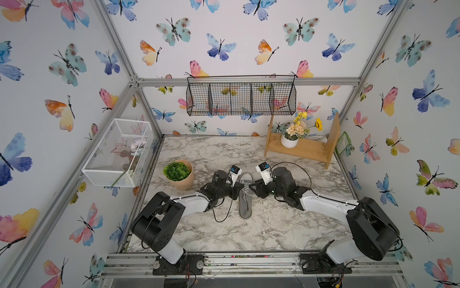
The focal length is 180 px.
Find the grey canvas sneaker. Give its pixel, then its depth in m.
(245, 200), 0.892 m
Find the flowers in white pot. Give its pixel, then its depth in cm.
(298, 129), 92.4 cm
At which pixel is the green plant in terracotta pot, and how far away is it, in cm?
(180, 172), 90.5 cm
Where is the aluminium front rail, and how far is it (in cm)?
(113, 265), 76.3 cm
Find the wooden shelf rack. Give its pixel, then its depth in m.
(322, 149), 1.065 m
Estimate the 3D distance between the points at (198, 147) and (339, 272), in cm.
95.4
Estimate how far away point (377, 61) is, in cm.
85.5
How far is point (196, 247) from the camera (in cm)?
80.2
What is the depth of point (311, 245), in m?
0.805
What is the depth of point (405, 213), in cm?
69.9
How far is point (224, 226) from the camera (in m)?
0.858
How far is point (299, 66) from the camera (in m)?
0.924
